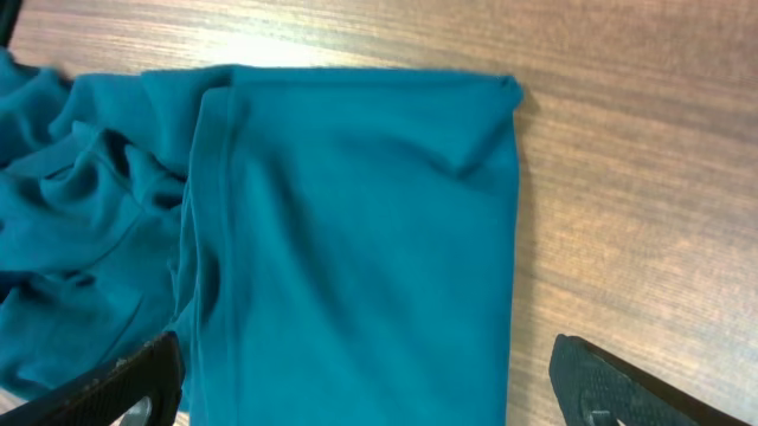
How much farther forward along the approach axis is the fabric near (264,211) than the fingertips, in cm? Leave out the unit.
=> 14.5
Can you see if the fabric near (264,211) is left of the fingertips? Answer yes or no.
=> Yes.
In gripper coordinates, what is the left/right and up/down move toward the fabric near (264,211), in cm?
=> left: 7.0 / down: 2.7
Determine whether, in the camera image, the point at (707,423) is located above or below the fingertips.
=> Below.
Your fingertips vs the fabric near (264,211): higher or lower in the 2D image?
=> Lower.
